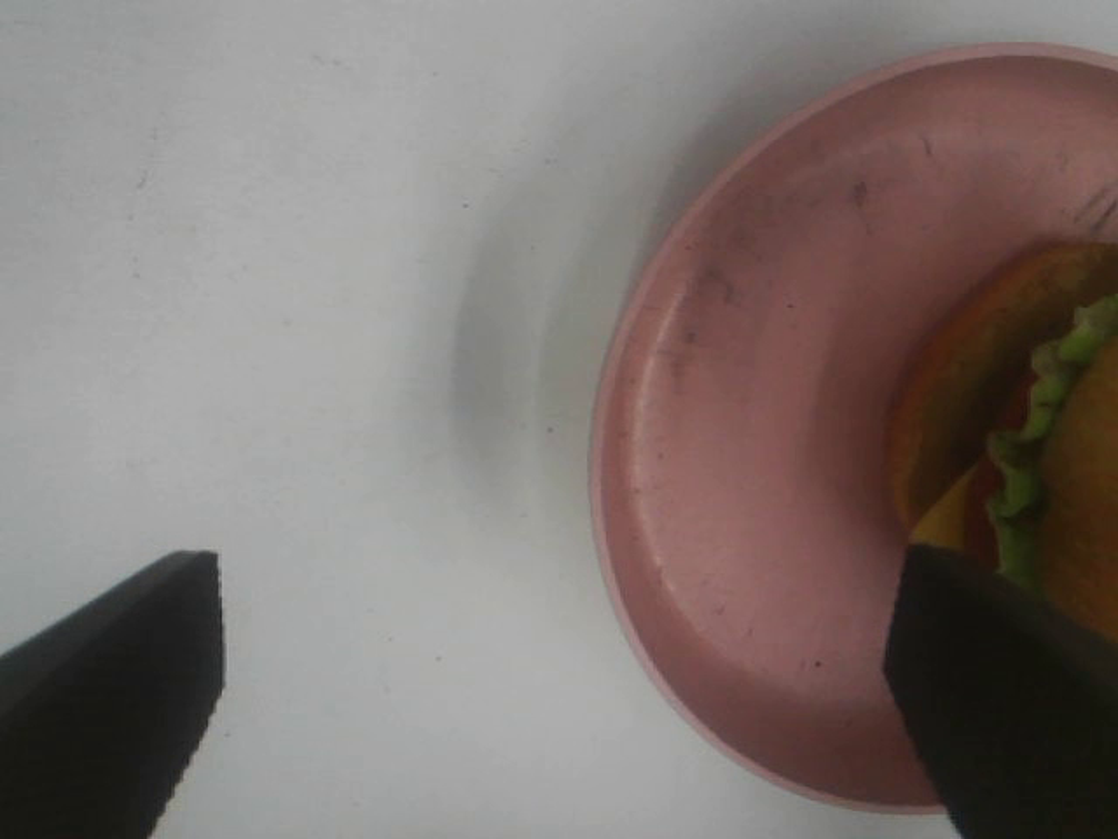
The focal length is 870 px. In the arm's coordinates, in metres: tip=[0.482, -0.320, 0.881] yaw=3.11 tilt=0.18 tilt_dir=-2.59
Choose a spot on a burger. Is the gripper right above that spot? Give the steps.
Burger: pixel (1048, 439)
Spot straight below the gripper: (480, 380)
Gap right in the picture ≈ 0.115 m
Gap up in the picture ≈ 0.003 m
Picture right, in the arm's axes = (cos(yaw), sin(yaw)) = (cos(3.11), sin(3.11)) = (-1.000, 0.032)
Picture up, in the arm's axes = (-sin(yaw), cos(yaw)) = (-0.032, -1.000)
Move = gap right * picture right + gap up * picture up = 0.115 * (-1.000, 0.032) + 0.003 * (-0.032, -1.000) = (-0.115, 0.001) m
Target = tip + move = (0.482, -0.320) + (-0.115, 0.001) = (0.367, -0.319) m
Length of the move = sqrt((-0.115)^2 + 0.001^2) = 0.115 m
Lined up (within 0.02 m)? 0.115 >= 0.02, so no
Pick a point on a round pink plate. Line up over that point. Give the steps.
Round pink plate: pixel (752, 474)
Spot straight below the gripper: (480, 380)
Gap right in the picture ≈ 0.077 m
Gap up in the picture ≈ -0.028 m
Picture right, in the arm's axes = (cos(yaw), sin(yaw)) = (cos(3.11), sin(3.11)) = (-1.000, 0.032)
Picture up, in the arm's axes = (-sin(yaw), cos(yaw)) = (-0.032, -1.000)
Move = gap right * picture right + gap up * picture up = 0.077 * (-1.000, 0.032) + (-0.028) * (-0.032, -1.000) = (-0.076, 0.030) m
Target = tip + move = (0.482, -0.320) + (-0.076, 0.030) = (0.406, -0.290) m
Length of the move = sqrt((-0.076)^2 + 0.030^2) = 0.082 m
Lined up to begin with (within 0.02 m)? 0.082 >= 0.02, so no
